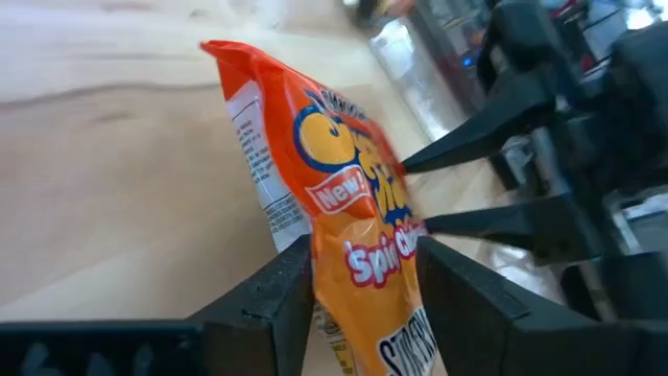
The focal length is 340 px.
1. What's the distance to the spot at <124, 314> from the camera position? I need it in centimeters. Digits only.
9.9
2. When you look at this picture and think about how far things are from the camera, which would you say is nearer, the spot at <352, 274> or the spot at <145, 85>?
spot at <352, 274>
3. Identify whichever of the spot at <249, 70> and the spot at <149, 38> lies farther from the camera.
spot at <149, 38>
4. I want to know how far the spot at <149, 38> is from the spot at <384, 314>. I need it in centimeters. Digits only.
14.7
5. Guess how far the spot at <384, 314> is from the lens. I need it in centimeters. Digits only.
9.3
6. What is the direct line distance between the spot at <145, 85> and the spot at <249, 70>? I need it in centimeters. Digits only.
6.4
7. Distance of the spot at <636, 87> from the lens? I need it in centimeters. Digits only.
13.0
